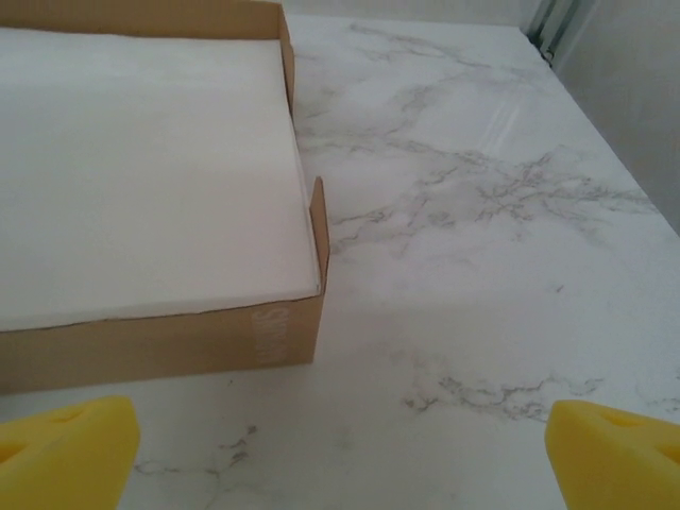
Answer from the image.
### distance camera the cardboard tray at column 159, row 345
About 14.8cm.

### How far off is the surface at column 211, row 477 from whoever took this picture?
About 15.4cm.

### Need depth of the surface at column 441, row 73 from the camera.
About 33.7cm.

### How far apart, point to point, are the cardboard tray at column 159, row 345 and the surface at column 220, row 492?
About 5.8cm.

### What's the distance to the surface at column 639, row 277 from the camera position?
About 23.7cm.

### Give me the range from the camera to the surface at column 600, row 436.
About 7.5cm.

